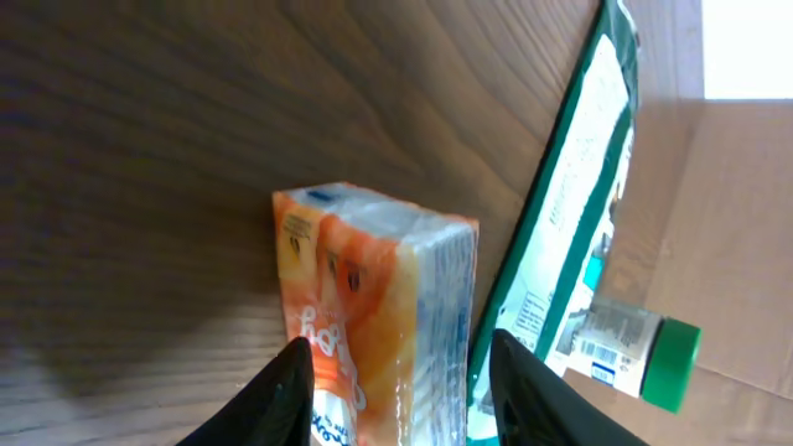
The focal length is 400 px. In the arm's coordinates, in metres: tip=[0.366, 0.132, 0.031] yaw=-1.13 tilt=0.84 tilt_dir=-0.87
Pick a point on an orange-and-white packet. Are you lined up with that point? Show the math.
Orange-and-white packet: pixel (372, 310)
Spot straight below the gripper: (391, 368)
Error right in the image ~ -0.009 m
Error up in the image ~ 0.020 m
Image right, in the arm's axes = (cos(yaw), sin(yaw)) = (cos(-1.13), sin(-1.13)) = (0.427, -0.904)
Image up, in the arm's axes = (-sin(yaw), cos(yaw)) = (0.904, 0.427)
Move = error right * image right + error up * image up = -0.009 * (0.427, -0.904) + 0.020 * (0.904, 0.427) = (0.014, 0.017) m
Target = tip + move = (0.366, 0.132) + (0.014, 0.017) = (0.380, 0.149) m
Distance to move = sqrt(0.014**2 + 0.017**2) = 0.022 m
Lined up (within 0.02 m)? 0.022 >= 0.02, so no
